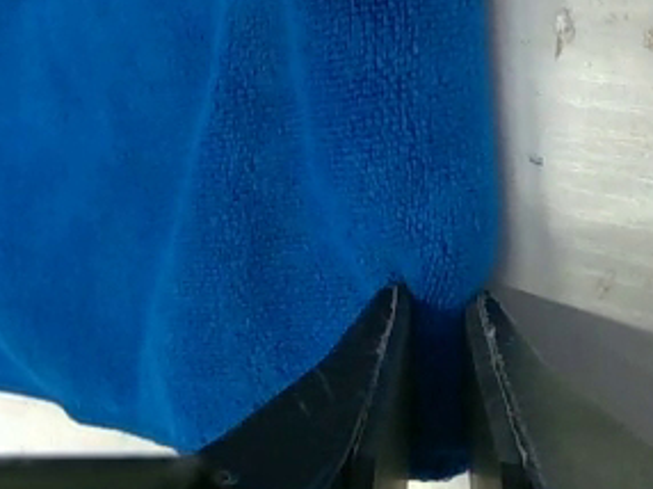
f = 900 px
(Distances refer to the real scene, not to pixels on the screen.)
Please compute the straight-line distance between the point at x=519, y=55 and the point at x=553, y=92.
0.3 inches
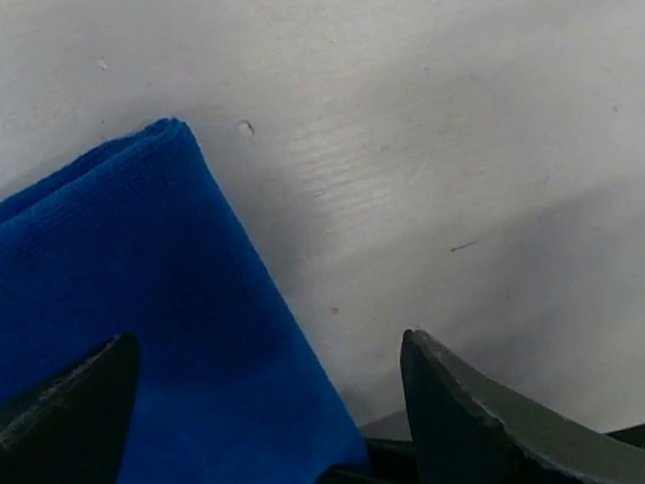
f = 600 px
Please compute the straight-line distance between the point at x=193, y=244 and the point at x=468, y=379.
3.3 inches
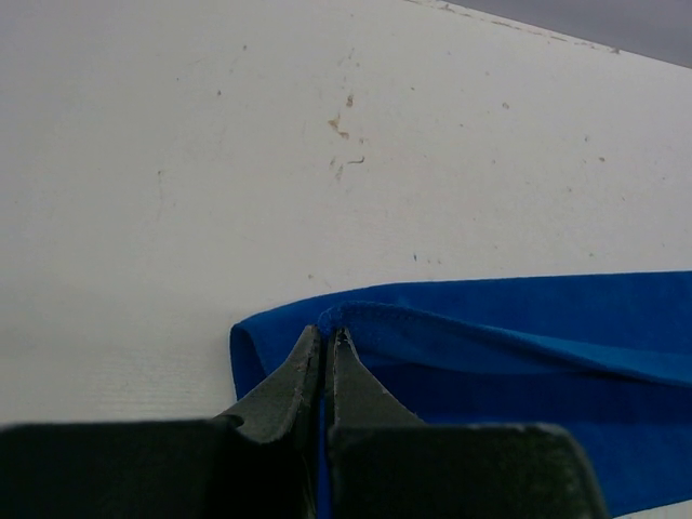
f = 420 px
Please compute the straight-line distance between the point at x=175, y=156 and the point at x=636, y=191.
16.0 inches
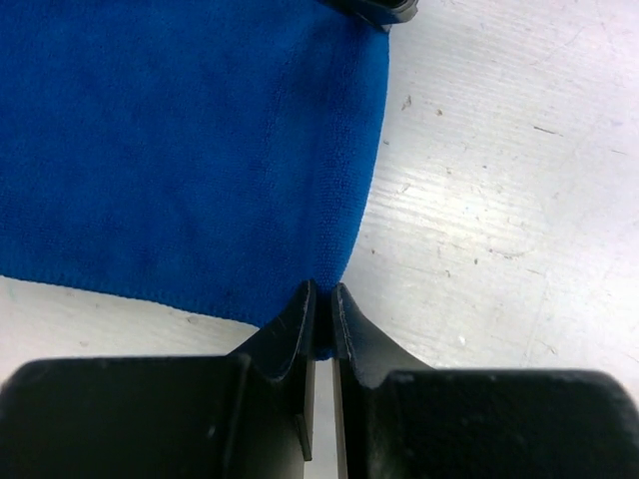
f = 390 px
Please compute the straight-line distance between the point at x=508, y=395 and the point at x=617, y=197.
7.3 inches
